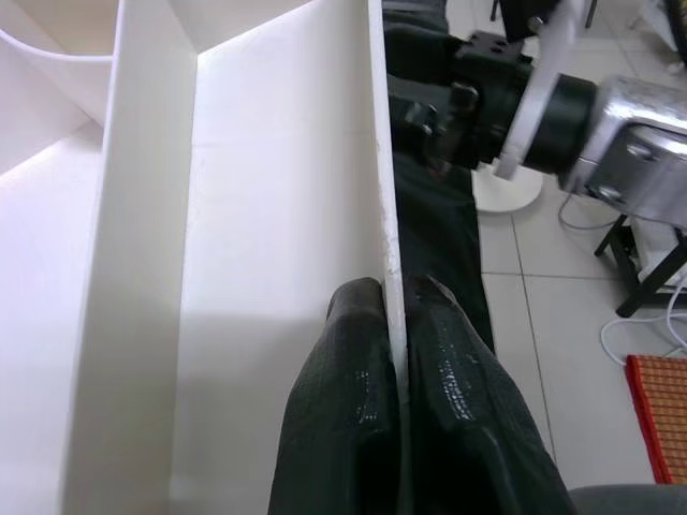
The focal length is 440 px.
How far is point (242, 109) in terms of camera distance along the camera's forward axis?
0.179 meters

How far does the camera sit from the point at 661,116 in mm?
187

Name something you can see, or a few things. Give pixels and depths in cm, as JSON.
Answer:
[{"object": "dark metal stand", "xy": [654, 281], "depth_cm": 94.5}]

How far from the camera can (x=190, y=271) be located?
6.10 inches

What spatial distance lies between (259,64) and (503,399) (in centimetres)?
17.3

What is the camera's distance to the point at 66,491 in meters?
0.086

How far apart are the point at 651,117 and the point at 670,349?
1030 mm

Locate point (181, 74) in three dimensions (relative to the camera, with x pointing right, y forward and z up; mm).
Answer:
(-69, 179, 75)

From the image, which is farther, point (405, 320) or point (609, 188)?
point (609, 188)

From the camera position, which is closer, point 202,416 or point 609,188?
point 202,416

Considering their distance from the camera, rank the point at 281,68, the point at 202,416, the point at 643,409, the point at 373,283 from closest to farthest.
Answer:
the point at 373,283
the point at 202,416
the point at 281,68
the point at 643,409

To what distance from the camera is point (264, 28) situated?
0.194 m

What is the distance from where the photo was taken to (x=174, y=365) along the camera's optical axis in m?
0.140

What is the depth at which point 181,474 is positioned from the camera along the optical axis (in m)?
0.128

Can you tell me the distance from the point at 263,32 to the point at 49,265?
0.443ft

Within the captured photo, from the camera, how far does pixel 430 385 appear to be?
0.063m

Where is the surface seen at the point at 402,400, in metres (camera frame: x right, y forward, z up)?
(0.009, 0.070, -0.023)

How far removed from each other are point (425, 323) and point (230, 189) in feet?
0.384
